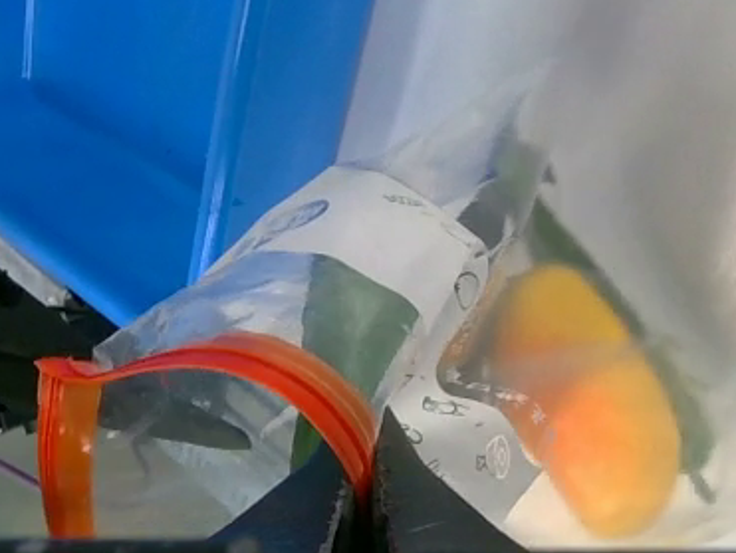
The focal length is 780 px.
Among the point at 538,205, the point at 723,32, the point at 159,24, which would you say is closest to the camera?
the point at 723,32

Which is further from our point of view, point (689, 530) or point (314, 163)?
point (314, 163)

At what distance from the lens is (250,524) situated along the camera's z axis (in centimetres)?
9.3

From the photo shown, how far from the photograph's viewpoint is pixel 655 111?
0.383m

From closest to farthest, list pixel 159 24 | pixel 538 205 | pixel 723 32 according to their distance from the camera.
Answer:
pixel 723 32 → pixel 538 205 → pixel 159 24

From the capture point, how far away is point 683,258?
38.5cm

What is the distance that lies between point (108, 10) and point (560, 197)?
1.218 ft

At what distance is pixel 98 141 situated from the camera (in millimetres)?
611

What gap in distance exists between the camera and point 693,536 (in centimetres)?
39.1

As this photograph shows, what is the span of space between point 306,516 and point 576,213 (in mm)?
343

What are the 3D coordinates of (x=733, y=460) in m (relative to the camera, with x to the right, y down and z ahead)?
(0.182, 0.092, 0.382)

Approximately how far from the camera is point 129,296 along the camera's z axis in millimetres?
439

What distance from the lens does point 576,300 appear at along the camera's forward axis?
1.280ft

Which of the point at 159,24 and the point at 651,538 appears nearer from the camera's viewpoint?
the point at 651,538

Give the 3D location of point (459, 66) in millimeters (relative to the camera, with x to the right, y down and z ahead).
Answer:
(50, -113, 432)

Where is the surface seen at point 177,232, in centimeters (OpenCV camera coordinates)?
(-12.4, -2.8, 51.3)

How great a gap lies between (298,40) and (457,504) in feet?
1.081

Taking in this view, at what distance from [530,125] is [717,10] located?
9.9 centimetres

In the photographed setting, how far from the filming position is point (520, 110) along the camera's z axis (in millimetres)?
414

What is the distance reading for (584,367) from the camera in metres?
0.375

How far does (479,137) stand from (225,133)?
13.5 cm

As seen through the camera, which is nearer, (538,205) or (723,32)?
(723,32)

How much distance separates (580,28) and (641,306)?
0.143 metres
